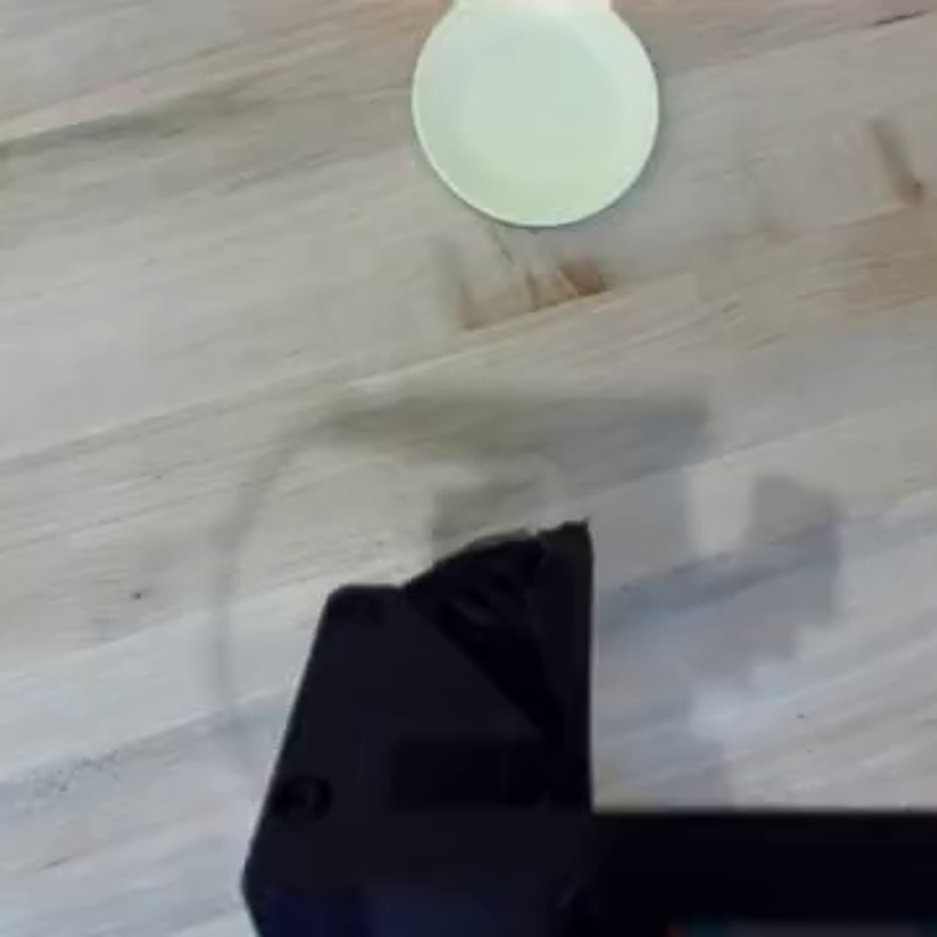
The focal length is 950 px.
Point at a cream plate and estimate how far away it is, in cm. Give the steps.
Location: (534, 105)
Edge pixels: (412, 114), (659, 114)
Apparent span = 659 − 412 = 247 px
Actual span ≈ 11.5 cm
Depth = focal length × actual span / apparent span = 950 × 11.5 / 247 = 44.2 cm
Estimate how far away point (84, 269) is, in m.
0.430
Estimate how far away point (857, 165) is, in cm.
46.7
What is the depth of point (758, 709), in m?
0.464
